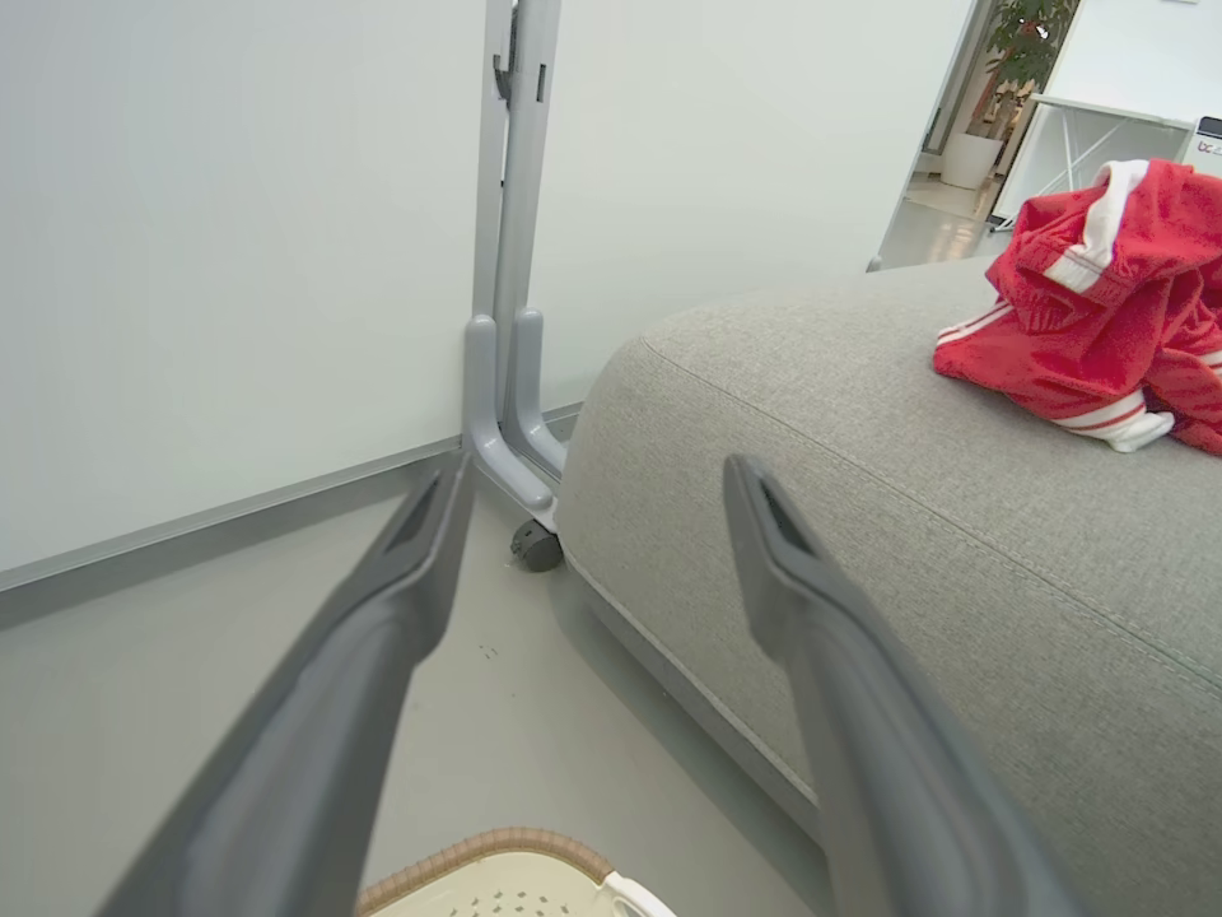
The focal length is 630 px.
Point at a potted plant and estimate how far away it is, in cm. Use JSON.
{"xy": [1041, 36], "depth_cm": 354.4}
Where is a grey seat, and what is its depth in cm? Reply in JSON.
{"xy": [1137, 600], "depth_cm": 28.6}
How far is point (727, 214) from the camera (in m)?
0.893
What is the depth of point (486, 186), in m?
0.632
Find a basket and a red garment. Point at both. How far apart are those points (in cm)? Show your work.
Basket: at (514, 874), depth: about 33.4 cm
Red garment: at (1104, 341), depth: about 34.5 cm
Difference in the image plane: about 44.3 cm
Depth difference = 34.5 - 33.4 = 1.1 cm
Straight-line distance = sqrt(difference in the image plane^2 + depth difference^2) = sqrt(44.3^2 + 1.1^2) = 44.3 cm
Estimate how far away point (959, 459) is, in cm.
35.7
